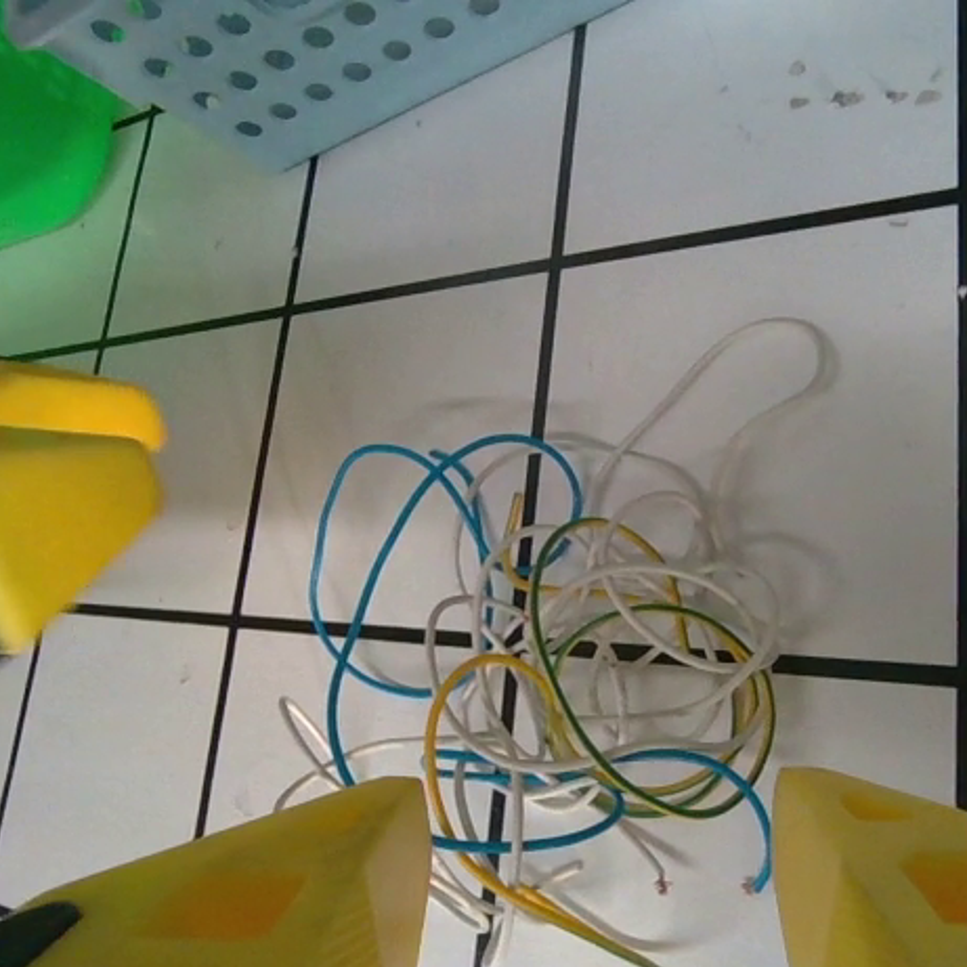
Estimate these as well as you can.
With the light blue basket near column 282, row 78 as the goal, is the required motion of the green basket near column 7, row 126 to the left or to the right in the image?
Answer: right
To move away from the green basket near column 7, row 126, should the gripper go up or down in the image?
Answer: down
